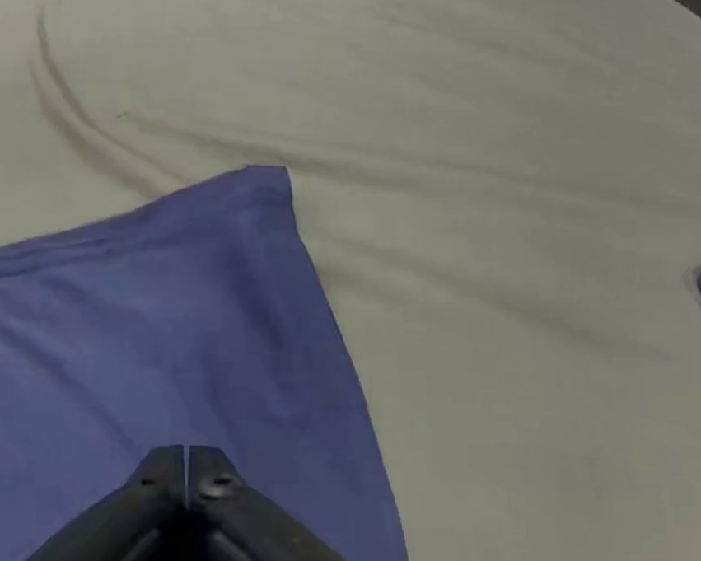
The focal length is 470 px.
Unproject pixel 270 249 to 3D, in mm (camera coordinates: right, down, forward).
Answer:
(-42, -17, 246)

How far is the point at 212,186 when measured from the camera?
10.57 inches

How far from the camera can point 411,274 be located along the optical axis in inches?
9.73

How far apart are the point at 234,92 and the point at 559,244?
0.834ft

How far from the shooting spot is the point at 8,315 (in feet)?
0.673

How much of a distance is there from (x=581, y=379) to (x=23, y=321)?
0.958 ft

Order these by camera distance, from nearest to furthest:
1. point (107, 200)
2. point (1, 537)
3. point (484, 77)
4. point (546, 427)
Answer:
1. point (1, 537)
2. point (546, 427)
3. point (107, 200)
4. point (484, 77)

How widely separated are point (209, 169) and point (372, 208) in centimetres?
10.6

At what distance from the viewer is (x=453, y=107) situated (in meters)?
0.334

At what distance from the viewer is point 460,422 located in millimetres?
208

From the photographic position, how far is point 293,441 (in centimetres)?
19.4

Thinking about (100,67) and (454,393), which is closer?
(454,393)

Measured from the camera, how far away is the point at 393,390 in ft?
0.697

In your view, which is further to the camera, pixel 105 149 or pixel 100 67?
pixel 100 67

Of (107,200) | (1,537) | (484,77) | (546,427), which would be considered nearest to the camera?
(1,537)

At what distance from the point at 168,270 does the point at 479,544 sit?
0.201 metres

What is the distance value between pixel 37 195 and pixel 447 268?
0.881 ft

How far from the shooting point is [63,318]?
0.689ft

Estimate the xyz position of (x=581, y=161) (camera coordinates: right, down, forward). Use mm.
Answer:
(170, -78, 310)

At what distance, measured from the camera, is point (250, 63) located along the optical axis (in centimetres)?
36.1

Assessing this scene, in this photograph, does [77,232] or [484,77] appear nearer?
[77,232]

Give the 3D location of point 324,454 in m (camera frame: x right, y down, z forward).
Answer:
(-0.008, 0.074, 0.193)

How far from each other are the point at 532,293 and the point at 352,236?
104mm
